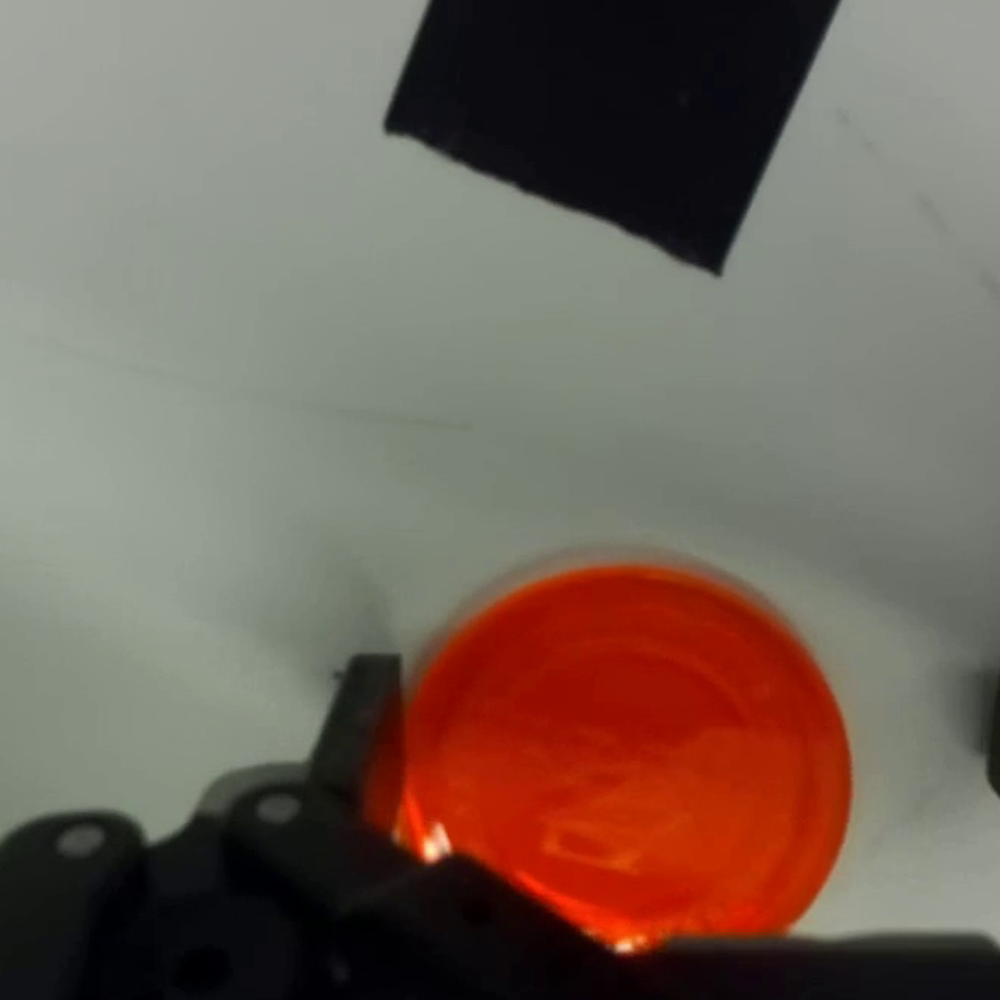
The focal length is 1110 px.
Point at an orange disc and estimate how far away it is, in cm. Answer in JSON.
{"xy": [624, 720], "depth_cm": 15.9}
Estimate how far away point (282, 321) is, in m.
0.15
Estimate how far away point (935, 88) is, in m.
0.15
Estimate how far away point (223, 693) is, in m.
0.16
